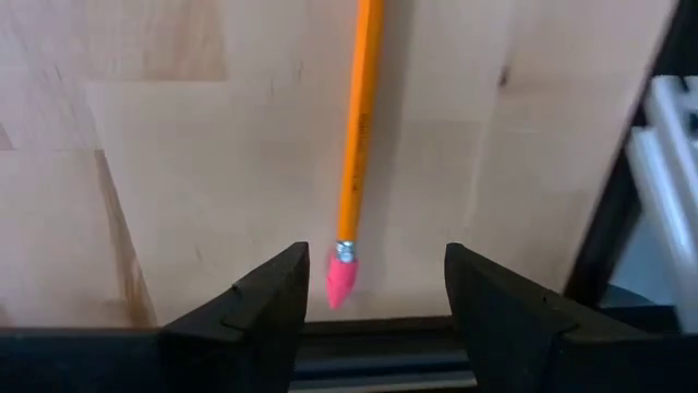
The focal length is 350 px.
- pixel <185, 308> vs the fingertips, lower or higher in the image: lower
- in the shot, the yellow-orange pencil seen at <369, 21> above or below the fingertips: above
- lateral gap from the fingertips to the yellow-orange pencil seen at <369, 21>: left 0.5 cm
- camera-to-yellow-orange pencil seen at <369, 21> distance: 11.3 cm
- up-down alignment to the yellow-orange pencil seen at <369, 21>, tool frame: up 7.1 cm
